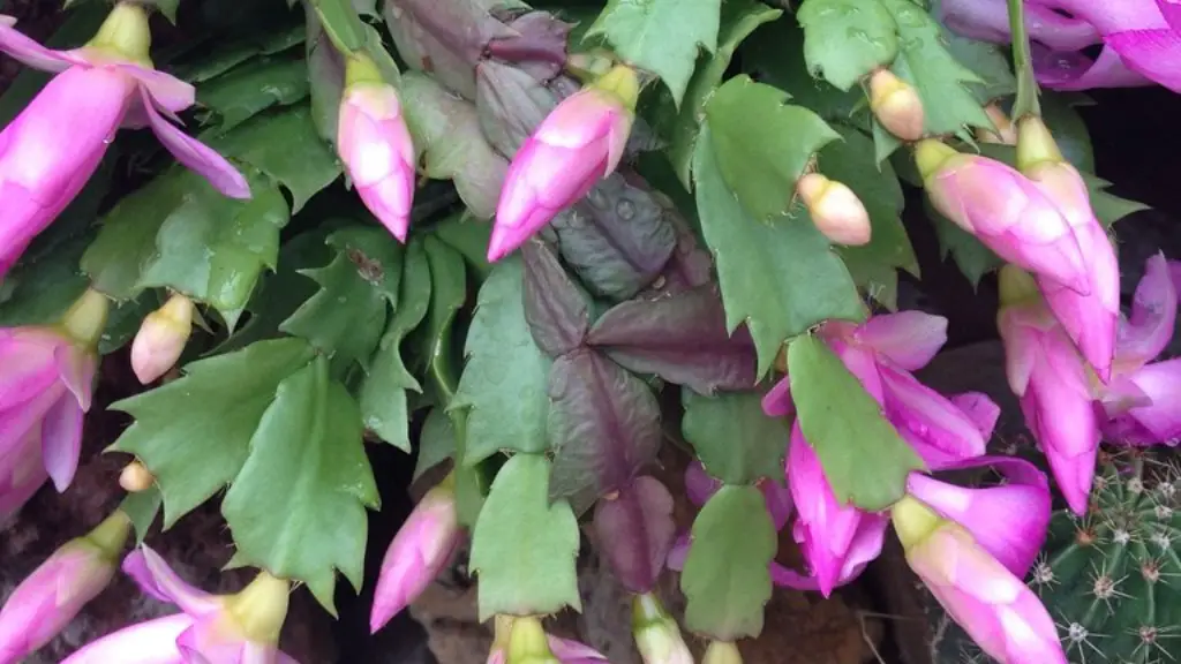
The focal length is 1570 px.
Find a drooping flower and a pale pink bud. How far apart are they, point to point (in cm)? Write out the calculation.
Drooping flower: at (1092, 244), depth ≈ 30.9 cm
Pale pink bud: at (563, 157), depth ≈ 30.2 cm
Gap in the image plane ≈ 10.5 cm
Depth gap = 30.9 − 30.2 = 0.7 cm
Distance = √(gap in the image plane² + depth gap²) = √(10.5² + 0.7²) = 10.5 cm
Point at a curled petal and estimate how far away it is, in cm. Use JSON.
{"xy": [994, 508], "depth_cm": 33.3}
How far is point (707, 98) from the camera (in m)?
0.335
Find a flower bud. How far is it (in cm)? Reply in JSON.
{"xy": [377, 145], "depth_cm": 31.3}
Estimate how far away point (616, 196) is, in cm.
33.8
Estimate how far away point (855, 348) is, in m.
0.342
